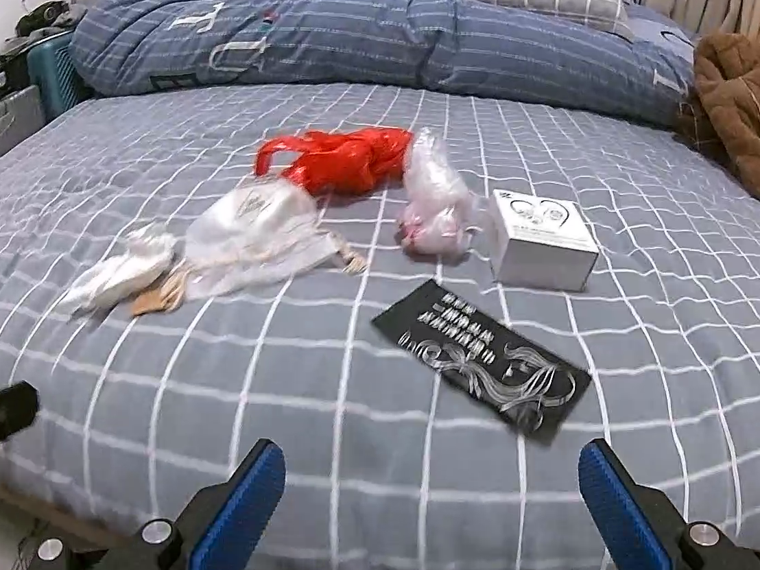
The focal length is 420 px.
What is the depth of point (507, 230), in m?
0.277
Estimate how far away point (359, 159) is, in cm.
32.6
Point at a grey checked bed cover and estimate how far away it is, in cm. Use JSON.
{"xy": [301, 411], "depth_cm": 19.3}
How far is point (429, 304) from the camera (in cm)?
25.7
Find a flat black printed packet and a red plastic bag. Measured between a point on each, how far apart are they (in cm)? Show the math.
Flat black printed packet: at (481, 367), depth: about 22.7 cm
Red plastic bag: at (337, 157), depth: about 31.7 cm
Offset in the image plane: about 19.3 cm
Depth offset = 31.7 - 22.7 = 9.0 cm
Distance = sqrt(offset in the image plane^2 + depth offset^2) = sqrt(19.3^2 + 9.0^2) = 21.3 cm
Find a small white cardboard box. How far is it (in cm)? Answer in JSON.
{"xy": [541, 236], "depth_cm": 28.0}
